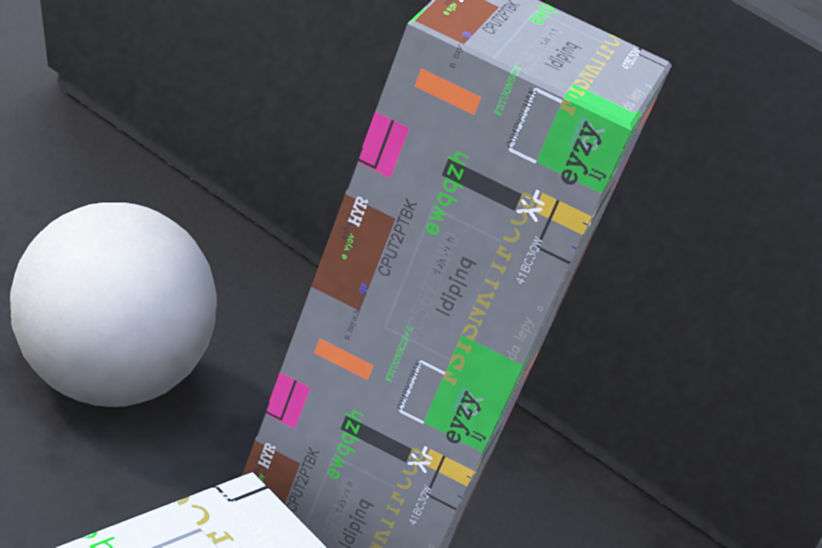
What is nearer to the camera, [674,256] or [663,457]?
[674,256]

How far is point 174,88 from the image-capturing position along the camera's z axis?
1.913 ft

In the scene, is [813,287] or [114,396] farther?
[114,396]

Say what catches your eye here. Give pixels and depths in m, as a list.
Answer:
- ball (113,304): 0.467 m

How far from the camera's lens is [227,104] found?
568mm

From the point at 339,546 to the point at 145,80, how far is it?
0.239 m

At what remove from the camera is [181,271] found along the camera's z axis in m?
0.478

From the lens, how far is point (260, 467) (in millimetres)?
399

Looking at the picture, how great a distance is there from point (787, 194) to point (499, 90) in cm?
11.8

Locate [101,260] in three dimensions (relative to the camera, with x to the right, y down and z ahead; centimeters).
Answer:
(-8.2, -0.4, 47.0)

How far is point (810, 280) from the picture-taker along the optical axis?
0.443 meters

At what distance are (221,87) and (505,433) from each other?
0.141 m

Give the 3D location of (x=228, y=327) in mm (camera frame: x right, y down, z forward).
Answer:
(-57, 17, 552)

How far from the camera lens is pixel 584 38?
14.11 inches

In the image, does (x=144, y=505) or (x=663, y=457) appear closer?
(x=144, y=505)

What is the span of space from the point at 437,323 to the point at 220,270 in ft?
0.722

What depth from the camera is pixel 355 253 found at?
366 millimetres

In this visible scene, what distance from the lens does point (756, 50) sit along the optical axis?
406 millimetres
